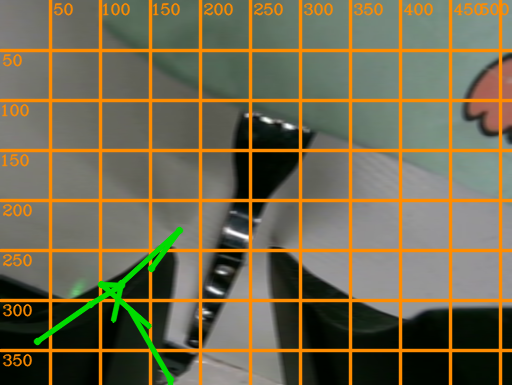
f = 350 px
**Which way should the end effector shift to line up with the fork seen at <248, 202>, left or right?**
right

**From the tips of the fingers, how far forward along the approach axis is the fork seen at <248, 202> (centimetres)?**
approx. 0.7 centimetres

